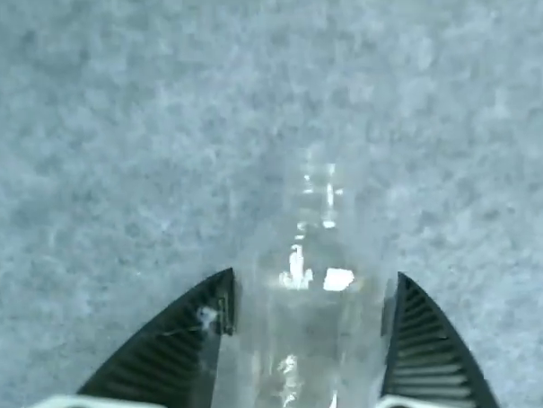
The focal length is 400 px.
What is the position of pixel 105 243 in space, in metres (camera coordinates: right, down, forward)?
(-0.050, 0.012, 0.124)

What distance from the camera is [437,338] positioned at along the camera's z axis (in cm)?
9.1

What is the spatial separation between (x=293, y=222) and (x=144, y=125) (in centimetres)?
4.9

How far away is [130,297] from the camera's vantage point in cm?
13.0

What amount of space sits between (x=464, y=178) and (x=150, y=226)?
0.092 metres

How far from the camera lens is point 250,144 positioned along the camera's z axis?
112mm

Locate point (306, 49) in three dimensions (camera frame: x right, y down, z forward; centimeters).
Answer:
(0.9, -3.9, 10.3)

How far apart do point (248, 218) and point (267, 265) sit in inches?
0.59

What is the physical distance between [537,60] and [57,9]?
0.121 metres

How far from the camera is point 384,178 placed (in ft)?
0.373

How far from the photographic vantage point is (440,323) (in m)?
0.096

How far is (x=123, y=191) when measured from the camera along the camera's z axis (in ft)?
0.387

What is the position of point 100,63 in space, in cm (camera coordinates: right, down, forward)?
(-4.4, -3.6, 10.6)

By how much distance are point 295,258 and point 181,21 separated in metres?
0.069

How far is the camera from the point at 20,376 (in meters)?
0.144

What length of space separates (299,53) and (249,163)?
3.2cm

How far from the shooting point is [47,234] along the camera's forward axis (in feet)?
0.406

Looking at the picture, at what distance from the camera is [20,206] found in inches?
4.76
